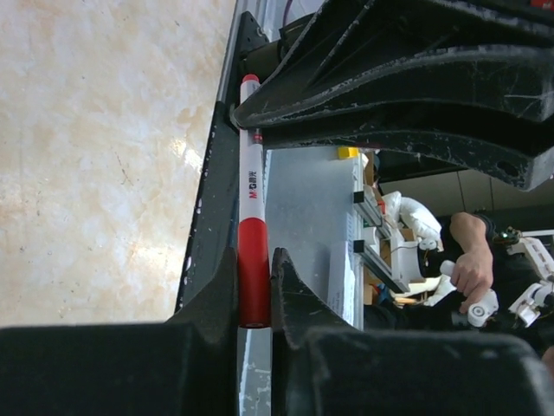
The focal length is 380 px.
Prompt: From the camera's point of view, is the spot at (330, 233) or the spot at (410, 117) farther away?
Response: spot at (330, 233)

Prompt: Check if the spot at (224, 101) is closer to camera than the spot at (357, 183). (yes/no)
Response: Yes.

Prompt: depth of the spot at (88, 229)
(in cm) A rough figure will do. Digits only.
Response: 28

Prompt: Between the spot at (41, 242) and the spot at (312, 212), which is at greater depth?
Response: spot at (312, 212)

